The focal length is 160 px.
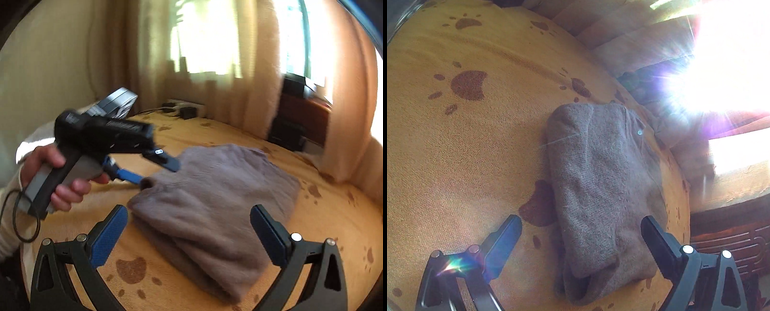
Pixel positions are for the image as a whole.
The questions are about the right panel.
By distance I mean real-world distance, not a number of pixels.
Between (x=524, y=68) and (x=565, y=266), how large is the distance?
0.21 metres

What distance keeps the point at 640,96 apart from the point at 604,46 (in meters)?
0.17

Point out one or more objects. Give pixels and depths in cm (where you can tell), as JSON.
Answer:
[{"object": "grey-brown knitted sweater", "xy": [599, 176], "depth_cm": 13.5}, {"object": "carved wooden cabinet", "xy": [730, 237]}, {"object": "yellow blanket", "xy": [452, 158], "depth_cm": 8.6}]

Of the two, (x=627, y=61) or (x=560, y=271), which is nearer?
(x=560, y=271)

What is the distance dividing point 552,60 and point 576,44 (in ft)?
0.41

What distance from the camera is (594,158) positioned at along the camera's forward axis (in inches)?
5.45

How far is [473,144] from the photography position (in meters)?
0.10

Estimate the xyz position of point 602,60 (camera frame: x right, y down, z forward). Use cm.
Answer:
(5.4, -22.1, 30.8)

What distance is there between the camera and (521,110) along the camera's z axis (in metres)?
0.14

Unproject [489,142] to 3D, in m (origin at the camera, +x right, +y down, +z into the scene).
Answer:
(-0.071, -0.012, 0.111)

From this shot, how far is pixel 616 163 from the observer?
0.16 meters

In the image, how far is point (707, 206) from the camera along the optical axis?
51.1cm

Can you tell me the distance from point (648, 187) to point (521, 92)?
201 mm

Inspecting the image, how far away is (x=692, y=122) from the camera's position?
0.33 meters

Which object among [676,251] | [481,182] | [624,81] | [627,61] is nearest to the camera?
[676,251]

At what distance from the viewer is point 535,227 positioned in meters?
0.11

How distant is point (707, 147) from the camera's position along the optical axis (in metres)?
0.42

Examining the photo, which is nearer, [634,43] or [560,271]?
[560,271]
